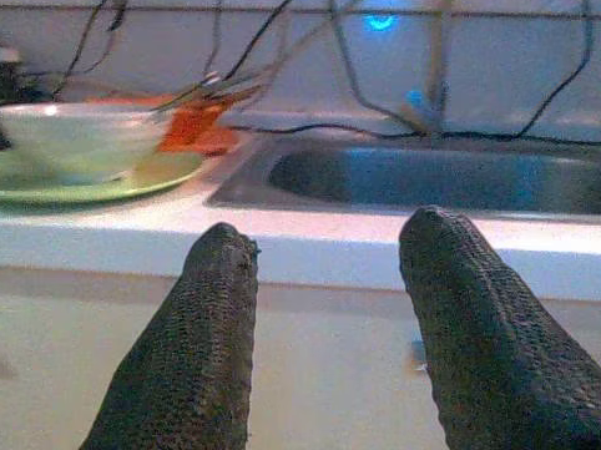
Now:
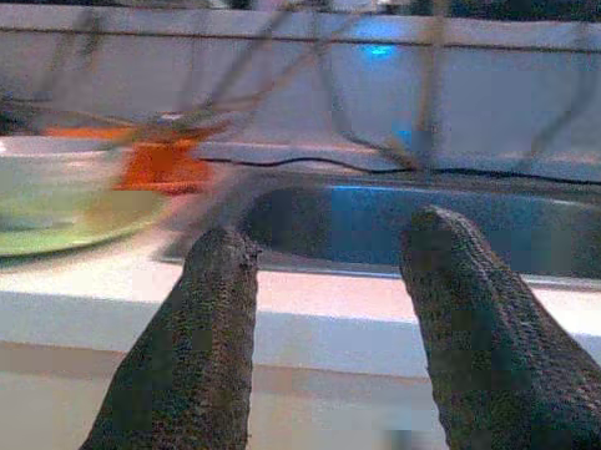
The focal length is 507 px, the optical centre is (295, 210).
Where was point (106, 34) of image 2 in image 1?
[131, 9]
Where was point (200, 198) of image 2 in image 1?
[229, 159]
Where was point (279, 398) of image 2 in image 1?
[316, 315]
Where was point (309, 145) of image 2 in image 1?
[325, 112]
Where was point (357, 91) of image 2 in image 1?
[369, 59]
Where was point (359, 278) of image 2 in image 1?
[381, 217]
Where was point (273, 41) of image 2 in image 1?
[290, 13]
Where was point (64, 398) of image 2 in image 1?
[130, 321]
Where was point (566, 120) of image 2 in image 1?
[570, 83]
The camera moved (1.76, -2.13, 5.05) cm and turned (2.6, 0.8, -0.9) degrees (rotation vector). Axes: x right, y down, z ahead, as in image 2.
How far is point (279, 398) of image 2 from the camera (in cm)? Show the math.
In image 1: (316, 315)
Lens distortion: small
With the camera's turn undone = (316, 315) rotated by (-2.6, -0.8, 0.9) degrees = (307, 339)
Shift in y = 339 - 398 = -59 px
Pixels from centre = 339 - 210 = 129 px
Depth = (focal length × move down - pixels from centre × move ahead) / shift = (507 × (-2.13) - 129 × 5.05) / (-59) = (-1079.91 - 651.45) / (-59) = -1731.36 / (-59) = 29.3 cm
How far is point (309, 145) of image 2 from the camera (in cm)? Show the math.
In image 1: (325, 112)
Lens distortion: small
With the camera's turn undone = (325, 112) rotated by (-2.6, -0.8, 0.9) degrees = (319, 136)
Shift in x = 319 - 309 = 10 px
Pixels from centre = 319 - 295 = 24 px
Depth = (focal length × move right - pixels from centre × move ahead) / shift = (507 × 1.76 - 24 × 5.05) / 10 = (892.32 - 121.2) / 10 = 771.12 / 10 = 77.1 cm
